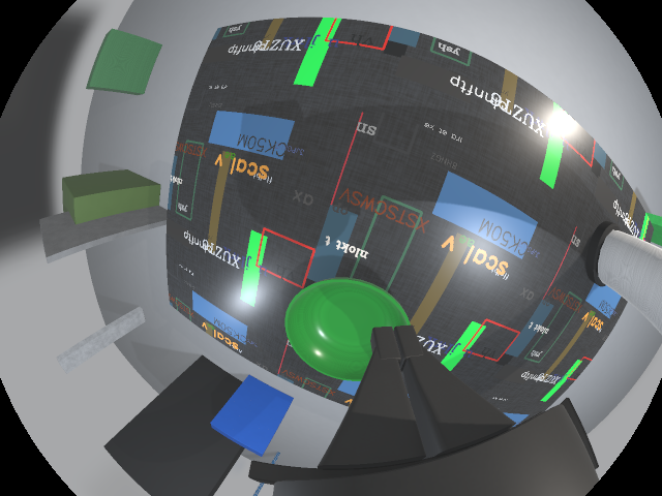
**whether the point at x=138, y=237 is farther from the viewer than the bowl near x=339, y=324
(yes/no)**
yes

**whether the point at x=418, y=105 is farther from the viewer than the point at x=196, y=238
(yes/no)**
no

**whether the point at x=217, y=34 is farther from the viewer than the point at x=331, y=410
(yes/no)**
no

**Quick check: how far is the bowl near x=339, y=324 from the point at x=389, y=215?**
about 0.14m

